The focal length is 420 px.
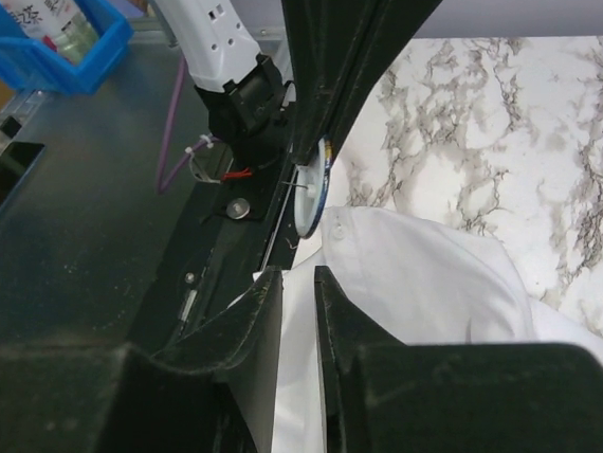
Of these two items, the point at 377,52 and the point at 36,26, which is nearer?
the point at 377,52

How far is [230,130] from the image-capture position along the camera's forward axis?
466 mm

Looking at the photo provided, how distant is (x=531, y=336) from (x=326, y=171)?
0.764 ft

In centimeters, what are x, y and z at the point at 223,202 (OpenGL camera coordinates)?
(-9.8, 3.0, -52.8)

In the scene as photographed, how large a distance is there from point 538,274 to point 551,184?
0.112 metres

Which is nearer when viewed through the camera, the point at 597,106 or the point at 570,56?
the point at 597,106

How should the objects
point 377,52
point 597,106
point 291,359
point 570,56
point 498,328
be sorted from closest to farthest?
1. point 377,52
2. point 498,328
3. point 291,359
4. point 597,106
5. point 570,56

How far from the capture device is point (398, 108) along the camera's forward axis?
1.819ft

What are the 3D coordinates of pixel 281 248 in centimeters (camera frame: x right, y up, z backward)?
(-2.2, -2.5, -48.2)

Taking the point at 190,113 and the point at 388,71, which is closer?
the point at 388,71

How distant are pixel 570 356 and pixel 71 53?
2.683ft

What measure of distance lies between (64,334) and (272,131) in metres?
0.338

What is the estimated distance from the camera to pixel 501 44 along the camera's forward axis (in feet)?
1.889

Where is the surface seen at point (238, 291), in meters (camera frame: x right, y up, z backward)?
(-0.070, -0.072, -0.464)

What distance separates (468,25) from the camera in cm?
61.2

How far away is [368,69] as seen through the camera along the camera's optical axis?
13.6 centimetres

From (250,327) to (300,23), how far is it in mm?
122

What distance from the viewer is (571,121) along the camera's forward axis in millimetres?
482

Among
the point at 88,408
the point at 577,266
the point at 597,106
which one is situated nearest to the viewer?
the point at 88,408

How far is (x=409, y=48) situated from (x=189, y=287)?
465 mm

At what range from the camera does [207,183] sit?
55.5 cm

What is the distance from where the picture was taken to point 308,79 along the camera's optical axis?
6.18 inches

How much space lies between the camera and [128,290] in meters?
0.494
